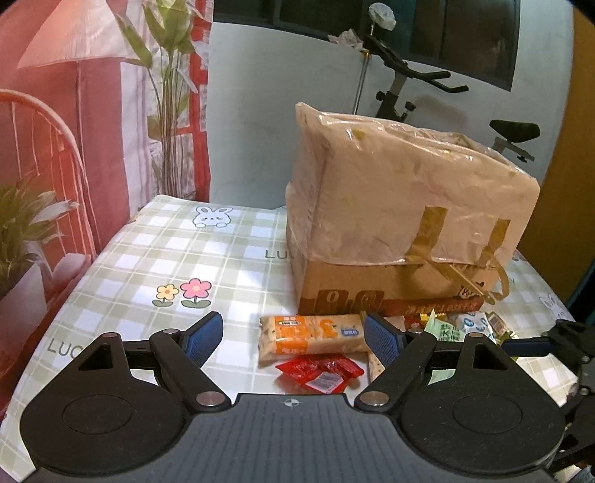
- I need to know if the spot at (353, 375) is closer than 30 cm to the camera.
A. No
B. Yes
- B
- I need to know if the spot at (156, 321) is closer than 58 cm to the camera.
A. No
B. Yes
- B
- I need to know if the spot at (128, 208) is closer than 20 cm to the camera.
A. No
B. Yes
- A
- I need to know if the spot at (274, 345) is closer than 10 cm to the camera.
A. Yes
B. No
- B
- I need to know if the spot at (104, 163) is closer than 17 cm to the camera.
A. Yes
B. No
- B
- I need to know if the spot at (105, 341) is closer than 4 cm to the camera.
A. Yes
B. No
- B
